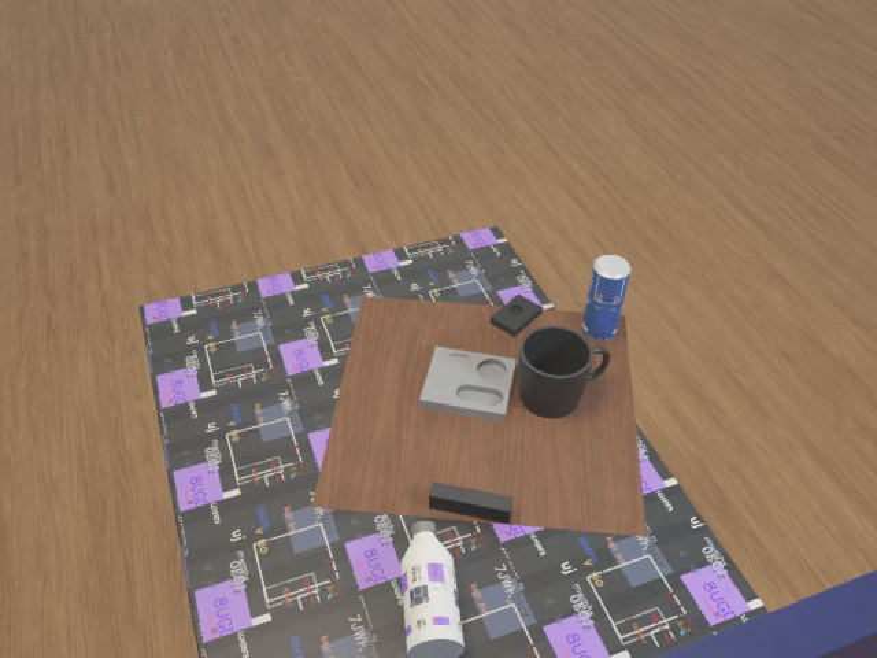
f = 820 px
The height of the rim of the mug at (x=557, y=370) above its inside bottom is 8.8 centimeters.
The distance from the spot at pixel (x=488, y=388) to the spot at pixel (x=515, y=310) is 18.1 centimeters.
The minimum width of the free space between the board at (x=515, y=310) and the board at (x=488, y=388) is 6.2 centimeters.
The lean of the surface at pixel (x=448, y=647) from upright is 0 degrees.
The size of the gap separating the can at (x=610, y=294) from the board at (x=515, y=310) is 6.7 centimeters.
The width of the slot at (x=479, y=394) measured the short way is 3.2 centimeters.
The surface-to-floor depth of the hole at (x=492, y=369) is 1.1 centimeters.
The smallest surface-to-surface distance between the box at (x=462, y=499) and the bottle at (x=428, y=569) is 4.2 centimeters.
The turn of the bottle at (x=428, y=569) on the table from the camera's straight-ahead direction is 6 degrees.
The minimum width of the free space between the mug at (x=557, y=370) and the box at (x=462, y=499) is 15.4 centimeters.
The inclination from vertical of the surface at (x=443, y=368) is 90 degrees.
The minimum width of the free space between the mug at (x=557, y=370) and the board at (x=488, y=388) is 1.0 centimeters.
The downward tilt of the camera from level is 44 degrees.
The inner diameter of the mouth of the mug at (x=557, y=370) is 9.0 centimeters.
